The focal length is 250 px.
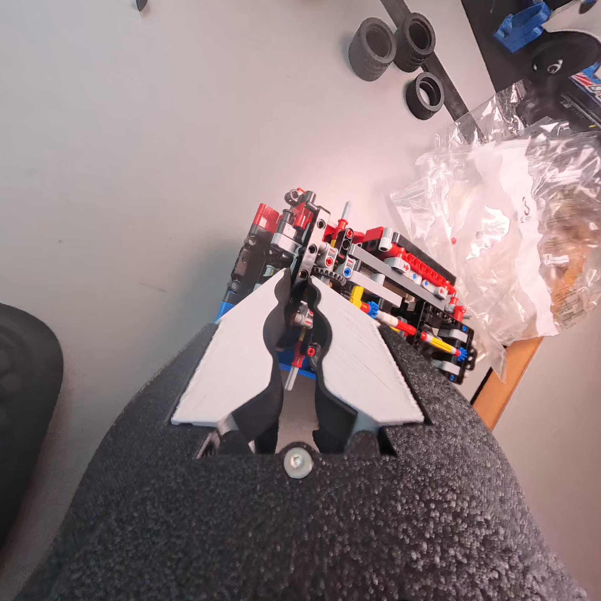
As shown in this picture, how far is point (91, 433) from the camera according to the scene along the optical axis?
0.18 m

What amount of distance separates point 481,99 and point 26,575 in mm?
625

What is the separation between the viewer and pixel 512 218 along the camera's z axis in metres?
0.27

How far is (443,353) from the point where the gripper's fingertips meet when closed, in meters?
0.14

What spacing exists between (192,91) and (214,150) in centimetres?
4.8

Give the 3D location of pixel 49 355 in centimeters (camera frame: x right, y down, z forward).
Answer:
(-16.1, 3.5, 16.2)

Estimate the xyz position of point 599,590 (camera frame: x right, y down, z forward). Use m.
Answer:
(0.417, 0.405, 0.352)

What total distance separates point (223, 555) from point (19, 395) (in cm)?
19.3

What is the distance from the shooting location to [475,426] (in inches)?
2.46

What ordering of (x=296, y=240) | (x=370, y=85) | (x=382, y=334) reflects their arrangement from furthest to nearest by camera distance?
(x=370, y=85), (x=296, y=240), (x=382, y=334)

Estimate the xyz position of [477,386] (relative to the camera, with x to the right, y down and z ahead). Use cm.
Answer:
(21.9, 10.7, 31.3)

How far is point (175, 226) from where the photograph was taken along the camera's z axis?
0.20m

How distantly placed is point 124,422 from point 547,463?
1.525 feet

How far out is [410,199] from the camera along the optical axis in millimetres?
259

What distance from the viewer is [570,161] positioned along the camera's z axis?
28.0cm

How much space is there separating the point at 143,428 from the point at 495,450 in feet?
0.27

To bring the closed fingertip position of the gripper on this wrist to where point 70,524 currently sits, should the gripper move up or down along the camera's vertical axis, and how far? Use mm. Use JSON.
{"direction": "down", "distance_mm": 56}

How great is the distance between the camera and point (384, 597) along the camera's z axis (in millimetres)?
37

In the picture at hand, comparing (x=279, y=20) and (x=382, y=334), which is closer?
(x=382, y=334)

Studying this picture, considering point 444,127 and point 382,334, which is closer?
point 382,334

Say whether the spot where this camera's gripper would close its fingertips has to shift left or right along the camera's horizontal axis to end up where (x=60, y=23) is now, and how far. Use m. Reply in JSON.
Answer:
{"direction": "left", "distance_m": 0.167}

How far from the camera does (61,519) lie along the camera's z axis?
0.17 m

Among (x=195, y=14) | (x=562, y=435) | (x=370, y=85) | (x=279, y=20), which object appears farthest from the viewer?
(x=562, y=435)

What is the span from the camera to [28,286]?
0.17 meters

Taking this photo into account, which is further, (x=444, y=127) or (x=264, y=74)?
(x=444, y=127)

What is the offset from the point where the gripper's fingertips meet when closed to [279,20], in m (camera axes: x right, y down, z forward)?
(-0.020, -0.242, 0.078)

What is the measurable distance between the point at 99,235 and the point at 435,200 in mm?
302
